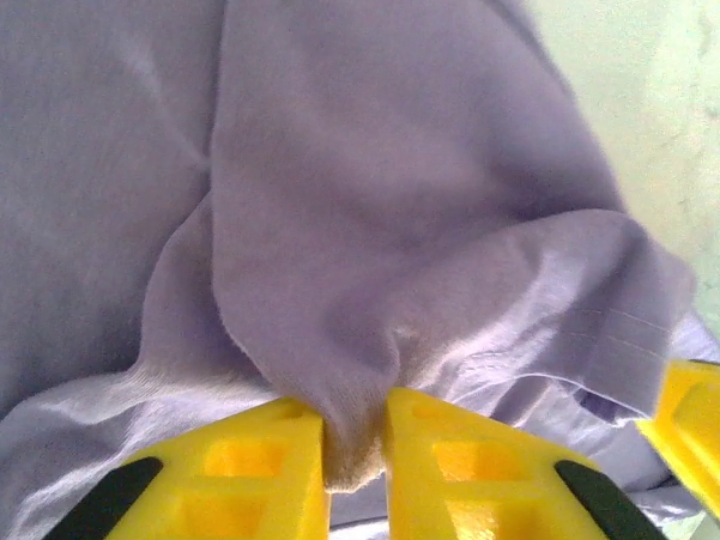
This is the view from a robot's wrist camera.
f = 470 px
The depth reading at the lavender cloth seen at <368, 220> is 4.6 inches.
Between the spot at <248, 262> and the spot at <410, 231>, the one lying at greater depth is the spot at <410, 231>.
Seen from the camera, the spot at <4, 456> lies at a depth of 3.5 inches.
